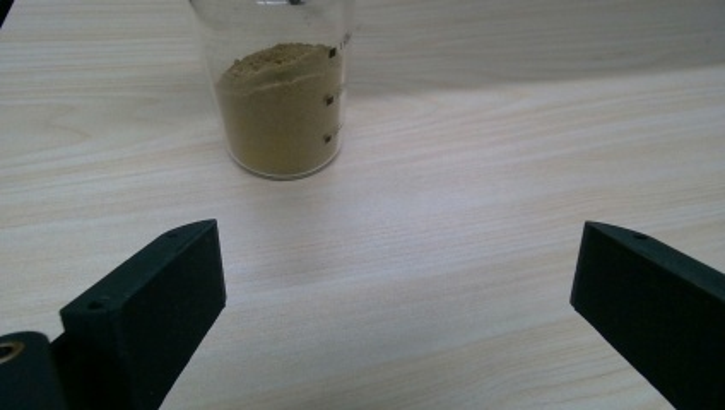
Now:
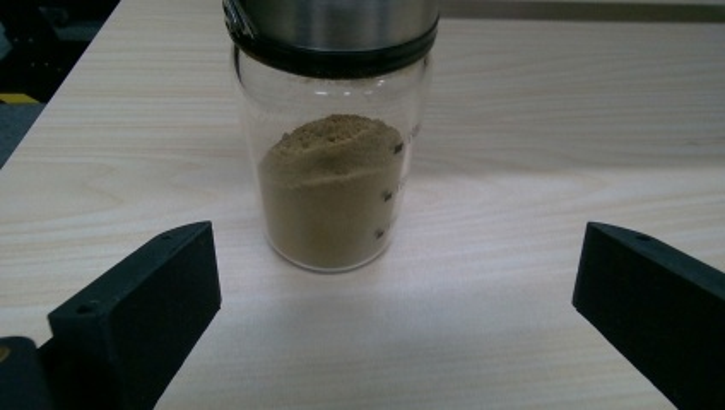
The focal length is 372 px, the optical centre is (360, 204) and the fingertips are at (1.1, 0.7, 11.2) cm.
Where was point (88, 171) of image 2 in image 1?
[48, 111]
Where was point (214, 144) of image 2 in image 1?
[171, 81]
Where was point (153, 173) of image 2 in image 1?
[113, 109]
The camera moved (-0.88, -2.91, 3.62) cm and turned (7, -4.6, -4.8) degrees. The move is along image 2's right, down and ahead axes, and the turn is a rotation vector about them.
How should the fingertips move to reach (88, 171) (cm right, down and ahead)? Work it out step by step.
Same point in image 1: (48, 111)
Lens distortion: small
Without the rotation = (48, 111) rotated by (-7, 4.6, 4.8) degrees = (109, 140)
Parallax in y = 140 - 171 = -31 px
Pixels from centre = 140 - 204 = -64 px
Depth = (focal length * move down - pixels from centre * move ahead) / parallax = (372 * (-2.91) - (-64) * 3.62) / (-31) = (-1082.52 - (-231.68)) / (-31) = -850.84 / (-31) = 27.4 cm
Right of the camera ≈ -20.4 cm
Down from the camera ≈ -2.4 cm
Offset = (right, down, depth) - fingertips = (-20.4, -2.4, 27.4) - (1.1, 0.7, 11.2) = (-21.5, -3.1, 16.2) cm
Would the fingertips close on that exact spot? no
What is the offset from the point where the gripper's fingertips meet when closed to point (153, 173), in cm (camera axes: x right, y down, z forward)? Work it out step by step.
Same point in image 1: (113, 109)
Lens distortion: small
Without the rotation = (113, 109) rotated by (-7, 4.6, 4.8) degrees = (166, 142)
Parallax in y = 142 - 173 = -31 px
Pixels from centre = 142 - 204 = -62 px
Depth = (focal length * move down - pixels from centre * move ahead) / parallax = (372 * (-2.91) - (-62) * 3.62) / (-31) = (-1082.52 - (-224.44)) / (-31) = -858.08 / (-31) = 27.7 cm
Right of the camera ≈ -15.7 cm
Down from the camera ≈ -2.3 cm
Offset = (right, down, depth) - fingertips = (-15.7, -2.3, 27.7) - (1.1, 0.7, 11.2) = (-16.8, -3.0, 16.5) cm
Would the fingertips close on that exact spot? no
